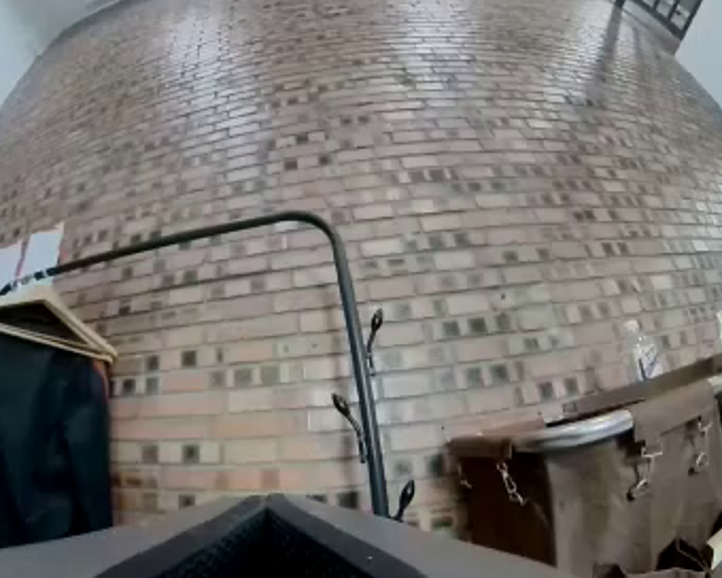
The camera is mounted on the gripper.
the spot at pixel (260,440) z-depth - 65.4 centimeters.
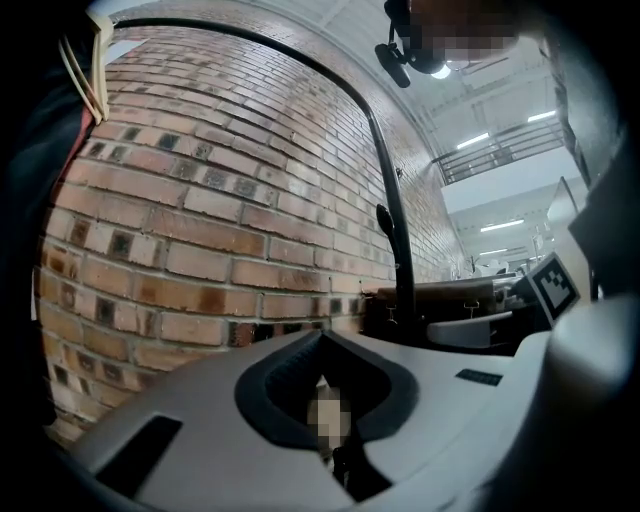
the spot at pixel (302,155) z-depth - 41.6 centimeters.
